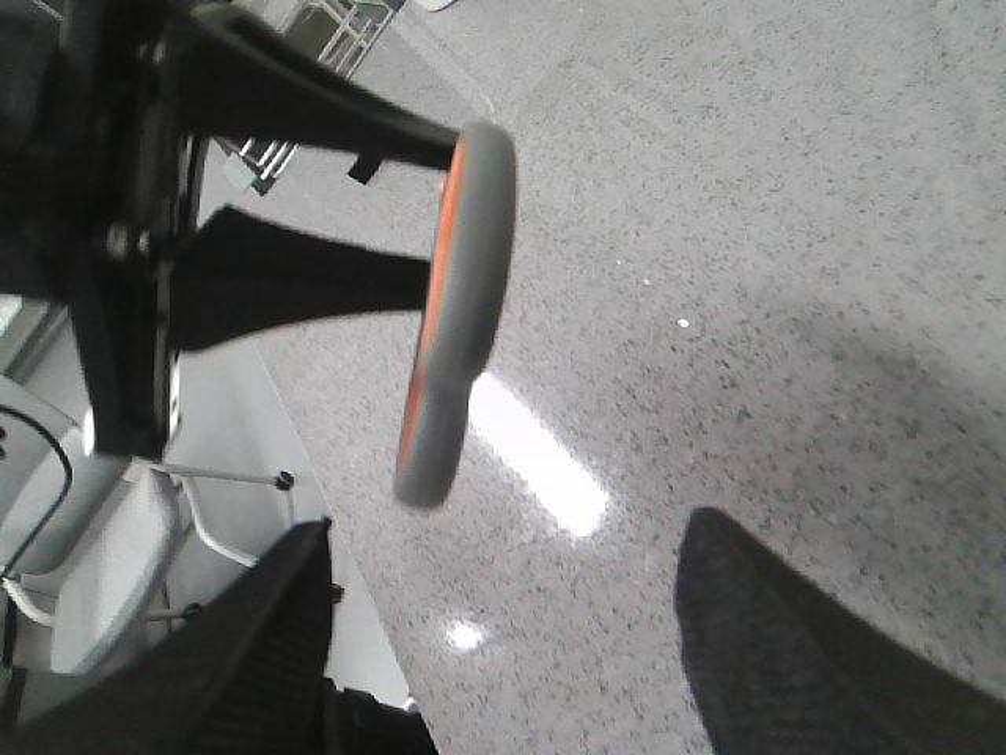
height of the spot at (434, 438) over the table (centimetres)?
21.6 cm
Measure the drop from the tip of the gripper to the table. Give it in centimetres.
21.9 cm
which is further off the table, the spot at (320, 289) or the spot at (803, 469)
The spot at (320, 289)
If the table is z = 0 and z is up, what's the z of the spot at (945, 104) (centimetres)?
0.0 cm
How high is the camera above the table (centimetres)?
30.4 cm
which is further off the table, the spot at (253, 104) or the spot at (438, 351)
The spot at (253, 104)
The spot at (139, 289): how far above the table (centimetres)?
26.0 cm
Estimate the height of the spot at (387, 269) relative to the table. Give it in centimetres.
21.2 cm
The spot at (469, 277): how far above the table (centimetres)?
23.5 cm
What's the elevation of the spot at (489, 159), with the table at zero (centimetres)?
23.9 cm
